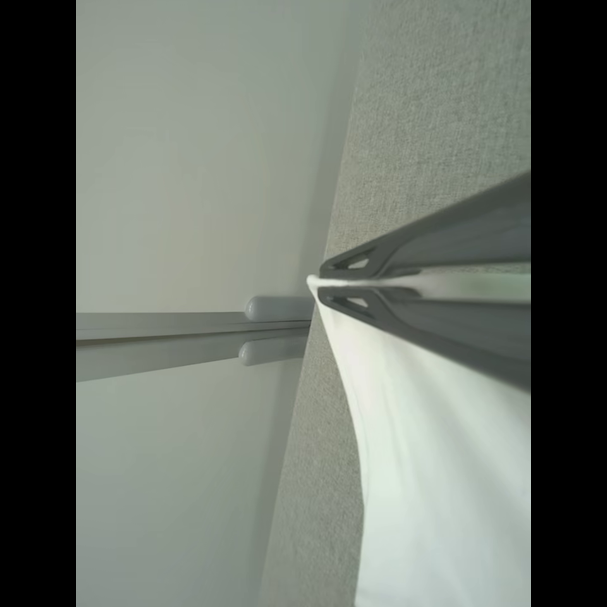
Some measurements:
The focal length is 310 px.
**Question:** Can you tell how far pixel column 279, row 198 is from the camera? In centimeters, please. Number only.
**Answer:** 45.9

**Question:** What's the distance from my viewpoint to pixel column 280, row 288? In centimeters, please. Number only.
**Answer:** 48.8

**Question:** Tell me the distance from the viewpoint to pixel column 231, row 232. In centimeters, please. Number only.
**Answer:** 41.9

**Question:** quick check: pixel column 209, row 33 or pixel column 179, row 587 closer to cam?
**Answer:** pixel column 209, row 33

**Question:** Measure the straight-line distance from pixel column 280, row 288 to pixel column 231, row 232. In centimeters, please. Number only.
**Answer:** 11.7

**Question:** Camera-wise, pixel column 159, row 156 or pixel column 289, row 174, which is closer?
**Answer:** pixel column 159, row 156

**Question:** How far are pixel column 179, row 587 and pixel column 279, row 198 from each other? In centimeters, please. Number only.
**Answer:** 63.8

